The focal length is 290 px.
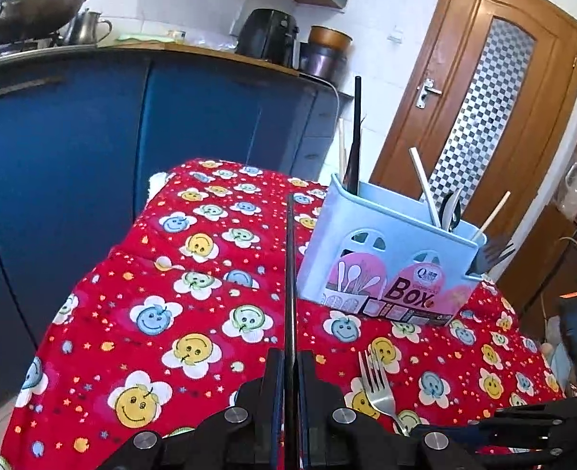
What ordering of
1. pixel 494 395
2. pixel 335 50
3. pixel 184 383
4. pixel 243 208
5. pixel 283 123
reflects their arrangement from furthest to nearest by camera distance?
pixel 335 50 → pixel 283 123 → pixel 243 208 → pixel 494 395 → pixel 184 383

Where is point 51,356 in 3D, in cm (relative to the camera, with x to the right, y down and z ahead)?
(-15.9, 7.2, 13.6)

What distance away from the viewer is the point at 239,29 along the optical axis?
48.17 inches

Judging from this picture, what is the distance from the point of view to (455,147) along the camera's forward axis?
1332 mm

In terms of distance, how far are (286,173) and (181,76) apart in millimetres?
826

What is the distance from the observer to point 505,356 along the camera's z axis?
269mm

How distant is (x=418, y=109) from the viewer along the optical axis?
1.354m

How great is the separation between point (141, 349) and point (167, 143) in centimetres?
64.7

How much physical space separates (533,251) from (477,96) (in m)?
0.822

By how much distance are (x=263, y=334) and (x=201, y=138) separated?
28.38 inches

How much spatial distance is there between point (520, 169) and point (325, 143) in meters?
1.091

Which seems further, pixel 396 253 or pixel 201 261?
pixel 201 261

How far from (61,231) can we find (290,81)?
2.957 ft

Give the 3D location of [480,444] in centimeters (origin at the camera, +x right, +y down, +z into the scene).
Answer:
(12.3, 12.6, 12.1)

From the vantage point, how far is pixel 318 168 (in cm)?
168.8

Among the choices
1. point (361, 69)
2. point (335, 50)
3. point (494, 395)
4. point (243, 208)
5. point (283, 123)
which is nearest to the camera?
point (494, 395)

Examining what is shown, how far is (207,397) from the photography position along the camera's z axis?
16.1cm

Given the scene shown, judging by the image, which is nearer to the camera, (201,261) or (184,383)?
(184,383)

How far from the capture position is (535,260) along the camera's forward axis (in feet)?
3.288

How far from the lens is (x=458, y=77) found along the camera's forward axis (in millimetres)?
1187

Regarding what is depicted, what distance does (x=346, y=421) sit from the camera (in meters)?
0.071

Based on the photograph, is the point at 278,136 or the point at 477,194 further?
the point at 477,194

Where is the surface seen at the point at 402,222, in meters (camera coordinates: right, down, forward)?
(0.093, -0.012, 0.229)
